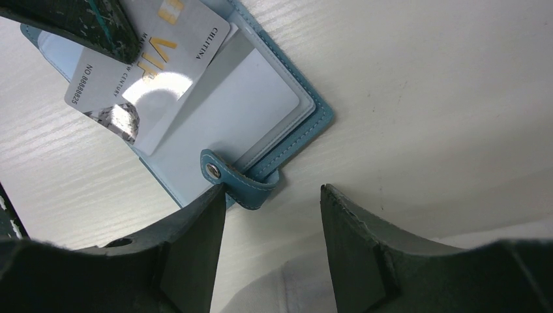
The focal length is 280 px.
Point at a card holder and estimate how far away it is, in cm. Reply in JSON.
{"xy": [233, 166], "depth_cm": 14.9}
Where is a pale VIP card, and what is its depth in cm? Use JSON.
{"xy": [131, 96], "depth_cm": 15.2}
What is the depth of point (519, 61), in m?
0.125
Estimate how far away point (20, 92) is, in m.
0.179
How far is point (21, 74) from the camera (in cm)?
17.6
